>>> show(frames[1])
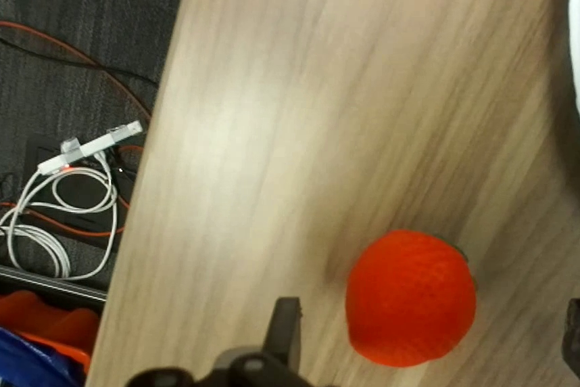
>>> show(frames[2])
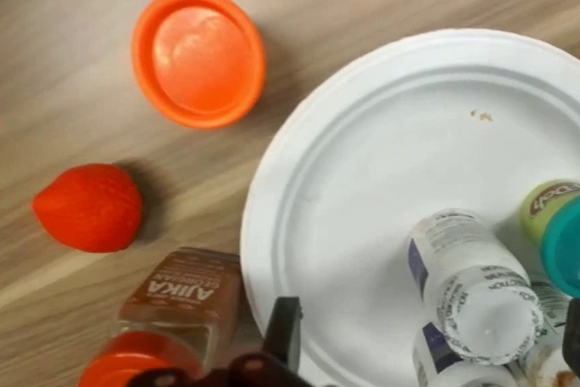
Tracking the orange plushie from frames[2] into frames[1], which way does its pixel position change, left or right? right
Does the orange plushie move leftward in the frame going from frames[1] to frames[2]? yes
